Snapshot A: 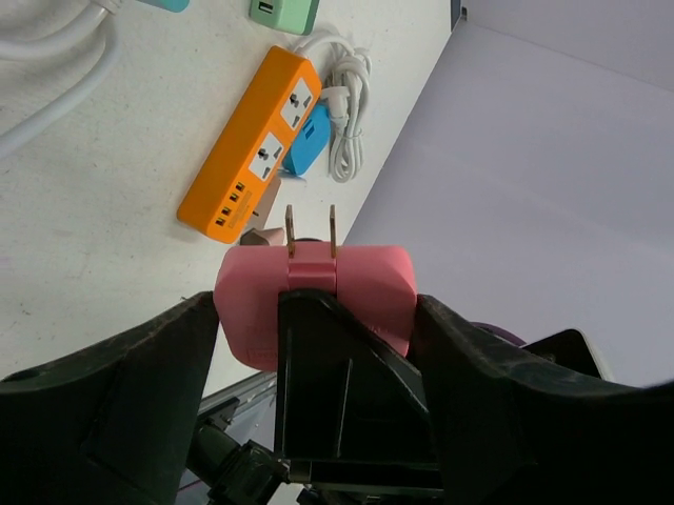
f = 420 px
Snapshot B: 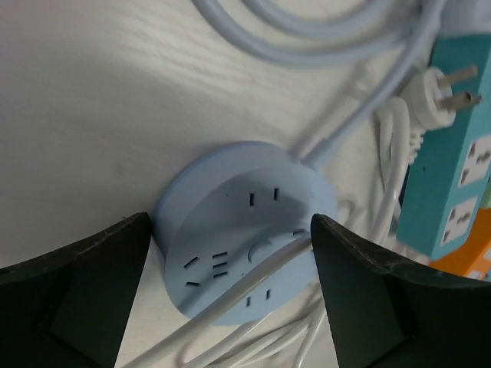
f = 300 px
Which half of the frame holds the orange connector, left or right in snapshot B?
right
